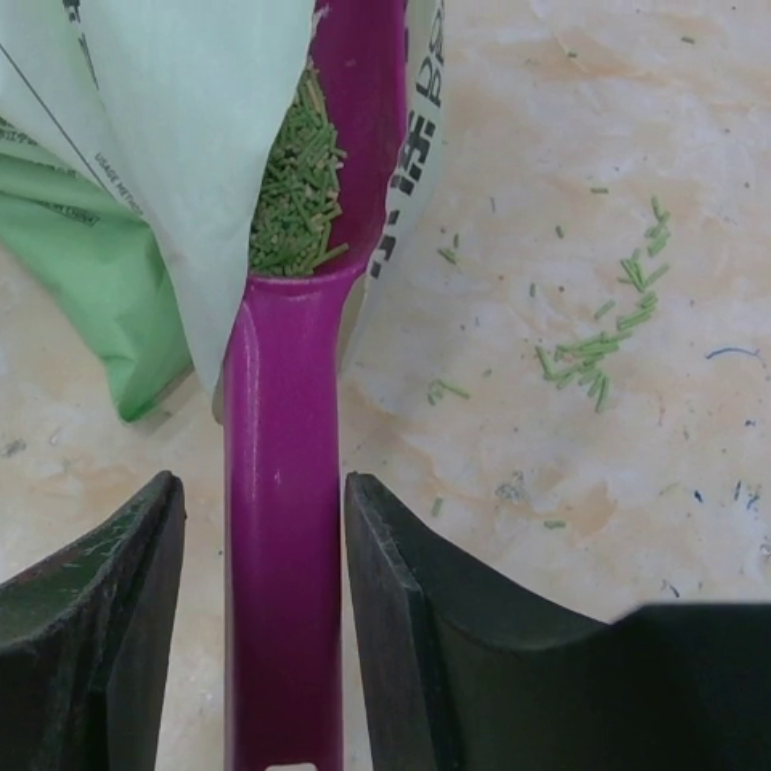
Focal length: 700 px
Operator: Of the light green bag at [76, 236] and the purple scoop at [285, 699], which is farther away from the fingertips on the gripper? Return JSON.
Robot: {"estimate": "light green bag"}
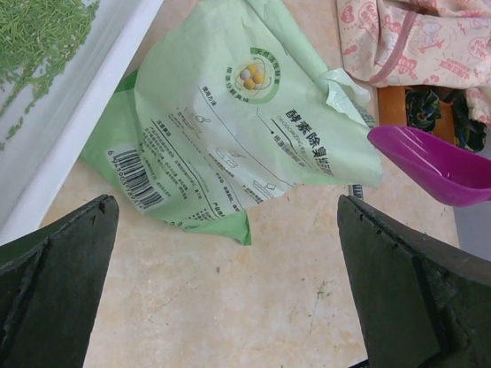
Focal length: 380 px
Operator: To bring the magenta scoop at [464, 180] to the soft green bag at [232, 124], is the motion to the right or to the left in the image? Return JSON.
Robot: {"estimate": "left"}
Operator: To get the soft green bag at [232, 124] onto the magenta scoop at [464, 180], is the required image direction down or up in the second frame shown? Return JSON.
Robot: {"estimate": "down"}
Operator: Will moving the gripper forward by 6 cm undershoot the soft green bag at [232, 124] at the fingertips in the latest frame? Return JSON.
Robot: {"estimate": true}
